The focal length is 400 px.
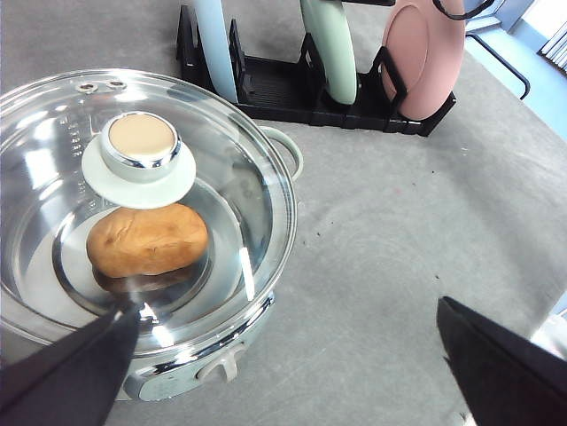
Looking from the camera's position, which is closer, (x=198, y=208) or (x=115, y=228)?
(x=115, y=228)

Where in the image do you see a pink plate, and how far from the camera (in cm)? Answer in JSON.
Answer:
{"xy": [424, 52], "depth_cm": 54.4}

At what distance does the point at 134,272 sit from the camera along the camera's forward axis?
33.3cm

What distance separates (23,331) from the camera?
0.23m

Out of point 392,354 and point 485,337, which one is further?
point 392,354

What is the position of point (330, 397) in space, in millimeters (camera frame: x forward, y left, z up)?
(397, -34, -181)

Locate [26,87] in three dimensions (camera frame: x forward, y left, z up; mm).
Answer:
(306, 204, 95)

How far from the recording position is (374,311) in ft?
1.52

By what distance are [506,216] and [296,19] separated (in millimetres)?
511

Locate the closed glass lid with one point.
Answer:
(142, 147)

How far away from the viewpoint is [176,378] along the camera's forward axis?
273 millimetres

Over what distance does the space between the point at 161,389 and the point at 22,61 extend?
0.45 m

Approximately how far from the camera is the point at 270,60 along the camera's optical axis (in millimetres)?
632

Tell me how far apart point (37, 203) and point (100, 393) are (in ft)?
0.99

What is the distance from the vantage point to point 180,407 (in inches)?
13.85

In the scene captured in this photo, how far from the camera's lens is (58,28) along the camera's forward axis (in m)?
0.55

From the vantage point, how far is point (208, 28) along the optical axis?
42.0 centimetres

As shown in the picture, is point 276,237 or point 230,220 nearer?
point 276,237

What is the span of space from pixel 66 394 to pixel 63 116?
292 mm

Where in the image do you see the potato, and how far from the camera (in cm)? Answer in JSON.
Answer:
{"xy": [145, 240], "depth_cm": 31.8}
